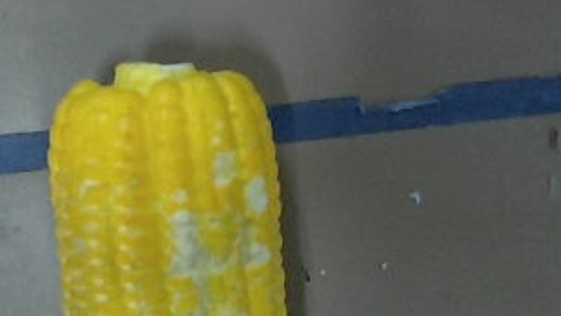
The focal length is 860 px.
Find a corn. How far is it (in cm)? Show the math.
Position in the image: (159, 158)
Opposite edges: (65, 313), (283, 298)
Span in pixels = √((283 - 65)² + (313 - 298)²) = 219 px
Physical span ≈ 4.8 cm
Depth = focal length × physical span / span in pixels = 860 × 4.8 / 219 = 18.8 cm
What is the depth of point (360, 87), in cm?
21.6
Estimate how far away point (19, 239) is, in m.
0.225
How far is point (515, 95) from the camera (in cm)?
21.4
